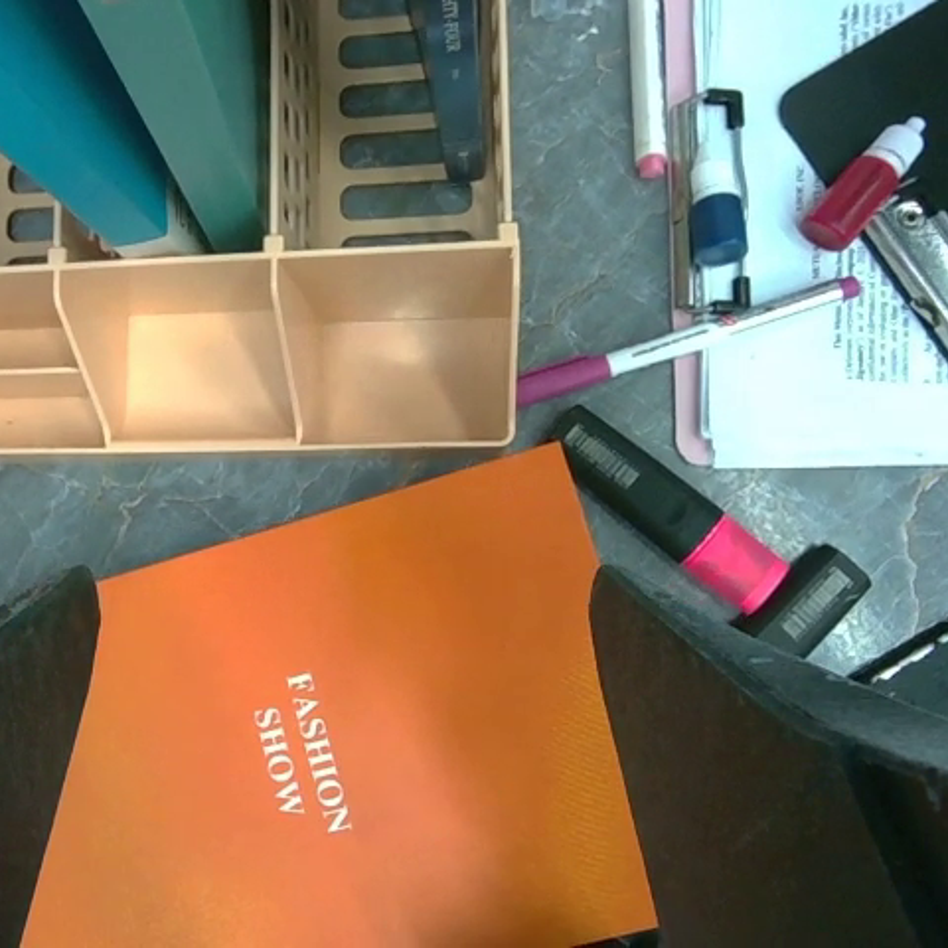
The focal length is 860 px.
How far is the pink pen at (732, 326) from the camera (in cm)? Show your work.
True span ≈ 13.8 cm
Endpoints: (518, 392), (860, 288)
Span in the image = √((860 − 518)² + (392 − 288)²) = 357 px
Distance from the camera = focal length × true span / span in the image = 860 × 13.8 / 357 = 33.2 cm
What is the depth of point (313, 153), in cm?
36.8
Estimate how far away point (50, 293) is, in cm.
33.3
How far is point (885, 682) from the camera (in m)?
0.336
